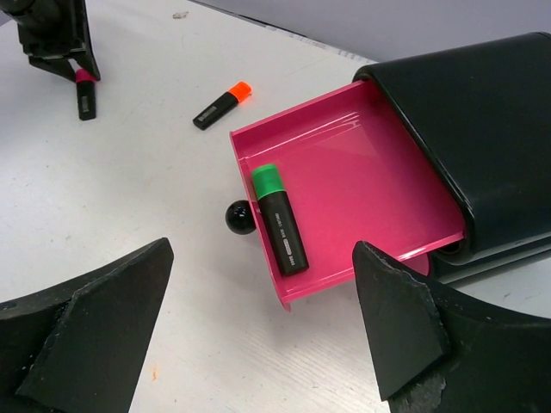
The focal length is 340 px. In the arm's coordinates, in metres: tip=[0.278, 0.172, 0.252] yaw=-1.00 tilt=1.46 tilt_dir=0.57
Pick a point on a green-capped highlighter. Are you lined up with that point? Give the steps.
Green-capped highlighter: at (280, 223)
Going straight down, the gripper lands at: (269, 351)
Gap right in the picture: about 0.009 m
Gap up in the picture: about 0.082 m
Picture right, in the arm's axes = (cos(yaw), sin(yaw)) = (cos(-1.00), sin(-1.00)) = (0.540, -0.841)
Picture up, in the arm's axes = (-sin(yaw), cos(yaw)) = (0.841, 0.540)
Move = gap right * picture right + gap up * picture up = 0.009 * (0.540, -0.841) + 0.082 * (0.841, 0.540) = (0.074, 0.037) m
New position = tip + move = (0.278, 0.172) + (0.074, 0.037) = (0.352, 0.209) m
Length of the move = sqrt(0.074^2 + 0.037^2) = 0.083 m
Lined up (within 0.02 m)? 0.083 >= 0.02, so no
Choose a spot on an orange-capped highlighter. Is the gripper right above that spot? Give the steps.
Orange-capped highlighter: at (239, 92)
Going straight down, the gripper lands at: (269, 351)
Gap right in the picture: about -0.052 m
Gap up in the picture: about 0.370 m
Picture right, in the arm's axes = (cos(yaw), sin(yaw)) = (cos(-1.00), sin(-1.00)) = (0.540, -0.841)
Picture up, in the arm's axes = (-sin(yaw), cos(yaw)) = (0.841, 0.540)
Move = gap right * picture right + gap up * picture up = -0.052 * (0.540, -0.841) + 0.370 * (0.841, 0.540) = (0.283, 0.244) m
New position = tip + move = (0.278, 0.172) + (0.283, 0.244) = (0.561, 0.416) m
Length of the move = sqrt(0.283^2 + 0.244^2) = 0.374 m
Lined up (within 0.02 m)? 0.374 >= 0.02, so no
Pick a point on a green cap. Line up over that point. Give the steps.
Green cap: at (267, 180)
Going straight down, the gripper lands at: (269, 351)
Gap right in the picture: about -0.003 m
Gap up in the picture: about 0.125 m
Picture right, in the arm's axes = (cos(yaw), sin(yaw)) = (cos(-1.00), sin(-1.00)) = (0.540, -0.841)
Picture up, in the arm's axes = (-sin(yaw), cos(yaw)) = (0.841, 0.540)
Move = gap right * picture right + gap up * picture up = -0.003 * (0.540, -0.841) + 0.125 * (0.841, 0.540) = (0.104, 0.070) m
New position = tip + move = (0.278, 0.172) + (0.104, 0.070) = (0.382, 0.242) m
Length of the move = sqrt(0.104^2 + 0.070^2) = 0.125 m
Already lined up (within 0.02 m)? 0.125 >= 0.02, so no
